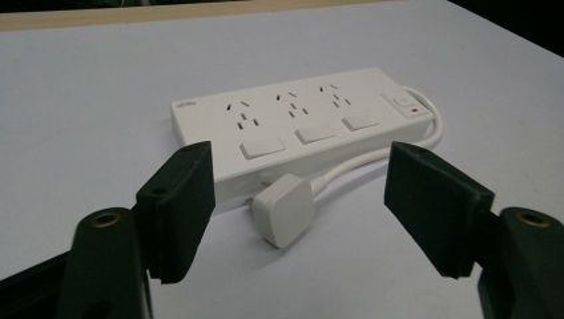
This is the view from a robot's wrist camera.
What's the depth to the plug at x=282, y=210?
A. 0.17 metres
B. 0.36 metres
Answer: A. 0.17 metres
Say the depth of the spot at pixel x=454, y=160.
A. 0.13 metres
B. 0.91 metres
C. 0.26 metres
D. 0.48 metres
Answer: C. 0.26 metres
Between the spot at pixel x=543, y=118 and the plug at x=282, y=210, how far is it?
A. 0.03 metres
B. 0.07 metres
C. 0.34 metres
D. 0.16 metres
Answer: C. 0.34 metres
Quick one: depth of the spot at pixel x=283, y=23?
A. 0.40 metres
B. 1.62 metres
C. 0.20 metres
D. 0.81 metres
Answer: A. 0.40 metres
